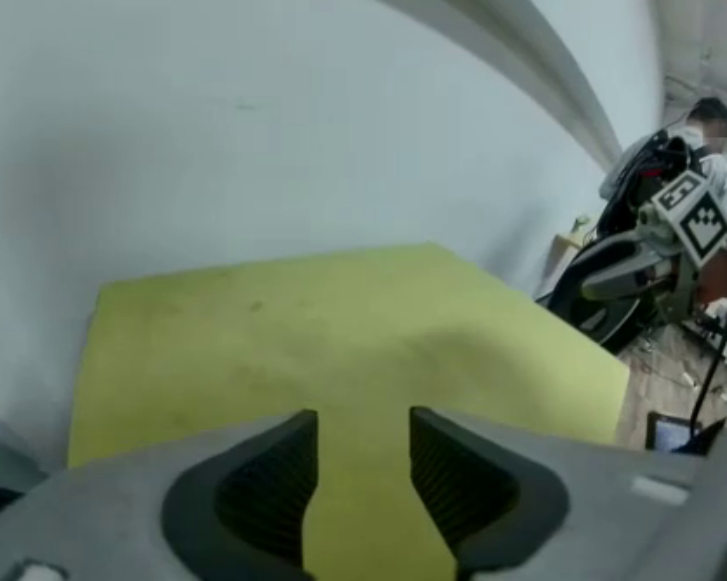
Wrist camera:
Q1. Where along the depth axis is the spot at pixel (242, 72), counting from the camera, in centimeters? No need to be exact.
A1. 36 centimeters

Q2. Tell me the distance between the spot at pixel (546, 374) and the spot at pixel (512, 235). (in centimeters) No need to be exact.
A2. 103 centimeters

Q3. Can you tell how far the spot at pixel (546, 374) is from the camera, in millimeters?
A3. 356 millimeters

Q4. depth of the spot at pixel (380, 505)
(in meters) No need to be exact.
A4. 0.19 meters

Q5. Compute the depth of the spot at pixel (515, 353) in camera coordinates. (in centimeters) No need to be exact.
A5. 39 centimeters

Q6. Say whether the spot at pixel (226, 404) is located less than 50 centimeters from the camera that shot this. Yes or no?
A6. yes

